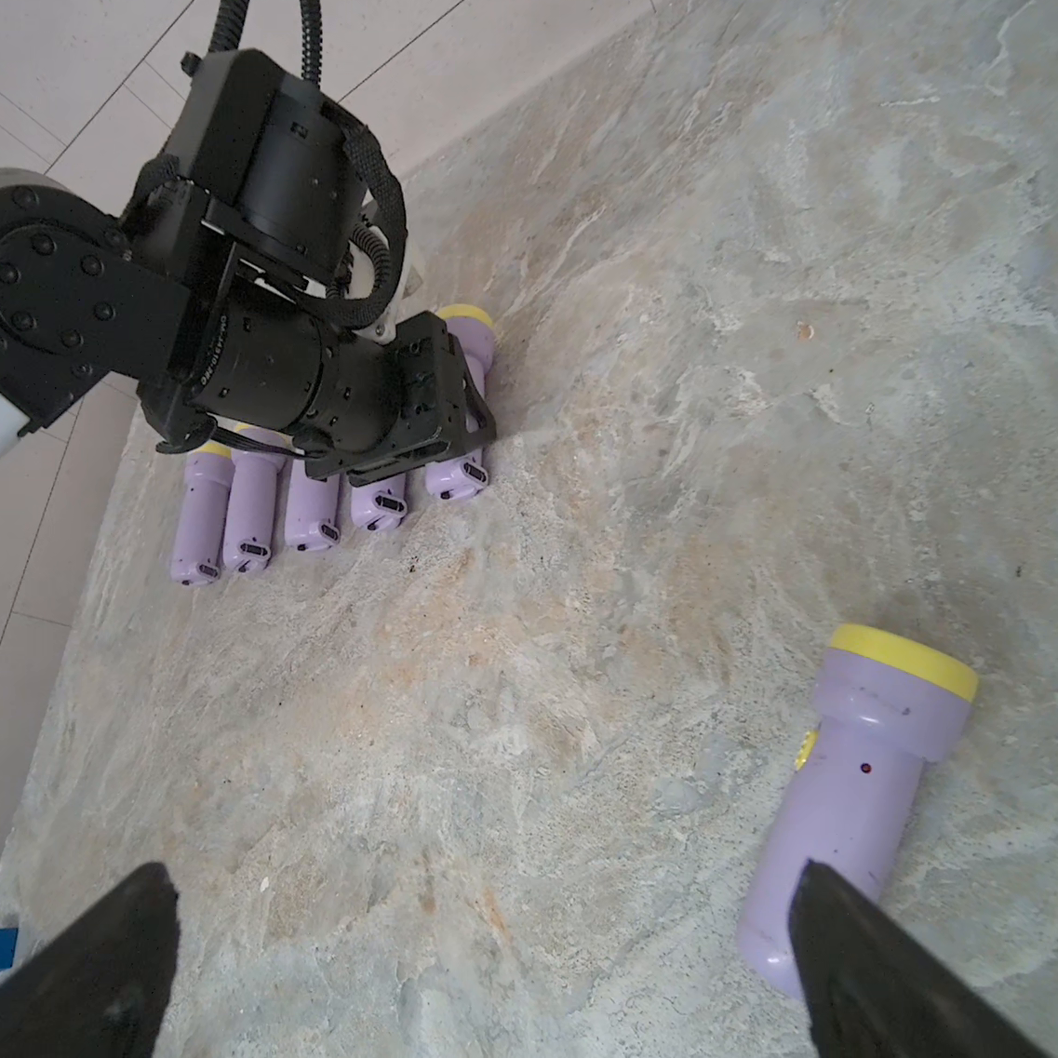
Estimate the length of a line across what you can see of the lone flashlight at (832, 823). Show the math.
Actual size ≈ 12.2 cm
Endpoints: (763, 976), (916, 641)
Apparent size = √((916 − 763)² + (976 − 641)²) = 368 px
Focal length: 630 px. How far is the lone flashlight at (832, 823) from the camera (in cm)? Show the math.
Depth = focal length × actual size ÷ apparent size = 630 × 12.2 ÷ 368 = 20.9 cm
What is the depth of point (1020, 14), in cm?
30.5
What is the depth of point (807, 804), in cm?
22.5
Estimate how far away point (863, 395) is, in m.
0.290
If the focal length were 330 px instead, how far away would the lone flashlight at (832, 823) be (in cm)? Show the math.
Depth = focal length × actual size ÷ apparent size = 330 × 12.2 ÷ 368 = 10.9 cm
